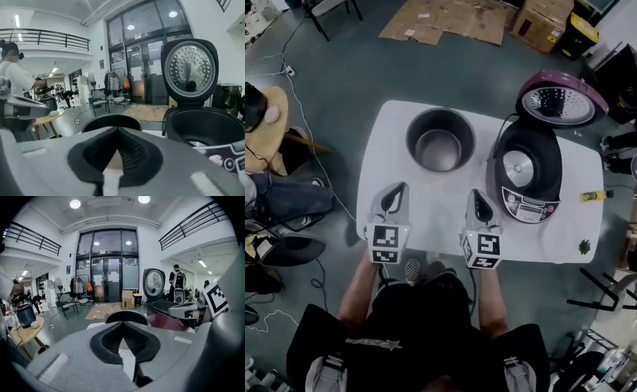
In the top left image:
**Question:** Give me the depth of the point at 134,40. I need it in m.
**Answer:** 2.599 m.

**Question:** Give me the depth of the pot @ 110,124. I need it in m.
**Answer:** 0.396 m.

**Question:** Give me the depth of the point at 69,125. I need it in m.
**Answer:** 1.871 m.

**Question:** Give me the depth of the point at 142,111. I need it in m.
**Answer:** 2.467 m.

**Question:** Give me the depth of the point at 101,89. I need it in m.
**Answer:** 3.818 m.

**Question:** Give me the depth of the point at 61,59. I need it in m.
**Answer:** 2.914 m.

